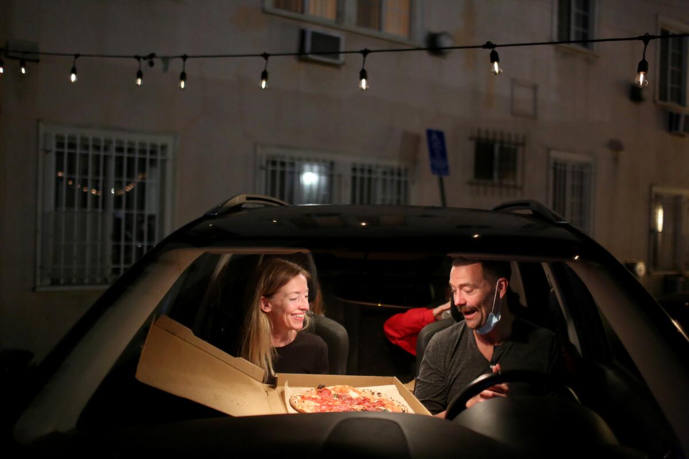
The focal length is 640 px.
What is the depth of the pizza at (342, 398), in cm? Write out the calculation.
Edge pixels: (289, 404), (406, 405)
True size ≈ 37.6 cm
Size in the image = √((406 - 289)² + (405 - 404)²) = 117 px
Distance = focal length × true size / size in the image = 640 × 37.6 / 117 = 205.7 cm
